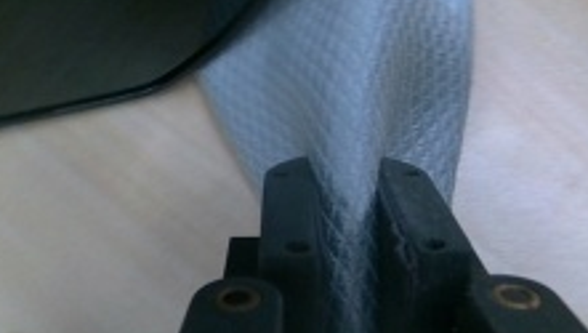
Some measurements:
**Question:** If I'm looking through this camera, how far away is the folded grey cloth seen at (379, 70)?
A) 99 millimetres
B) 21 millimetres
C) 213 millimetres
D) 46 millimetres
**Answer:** A

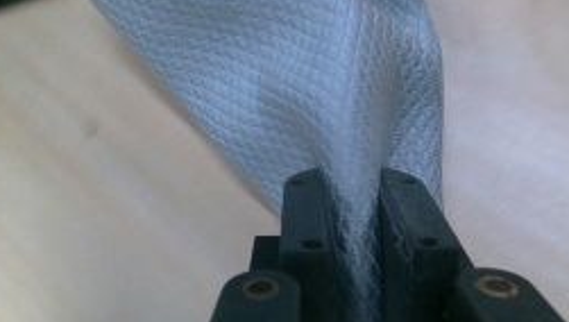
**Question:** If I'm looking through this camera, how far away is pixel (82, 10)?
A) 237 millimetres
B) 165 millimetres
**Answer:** B

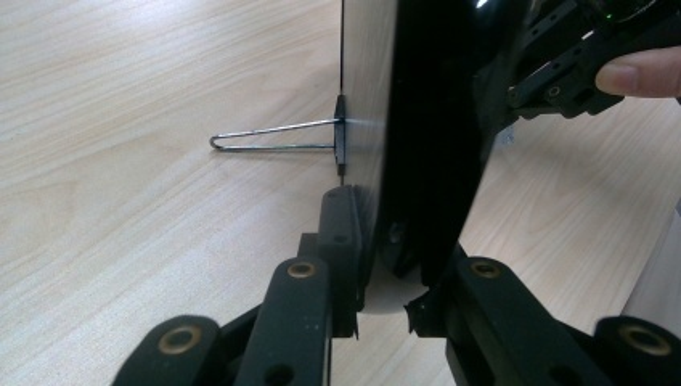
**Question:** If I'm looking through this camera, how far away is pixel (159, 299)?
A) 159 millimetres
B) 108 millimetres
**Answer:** A

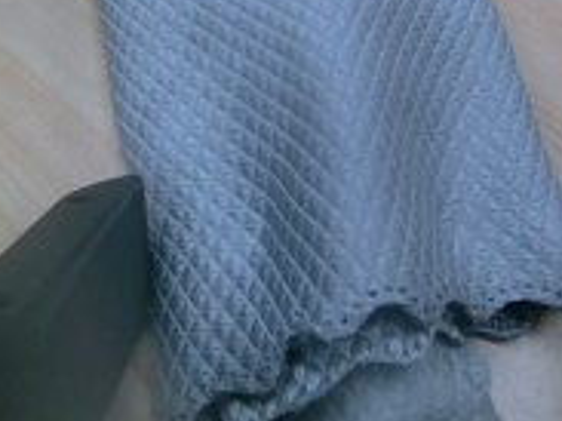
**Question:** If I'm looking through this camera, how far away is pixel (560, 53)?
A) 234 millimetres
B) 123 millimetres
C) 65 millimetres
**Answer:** B

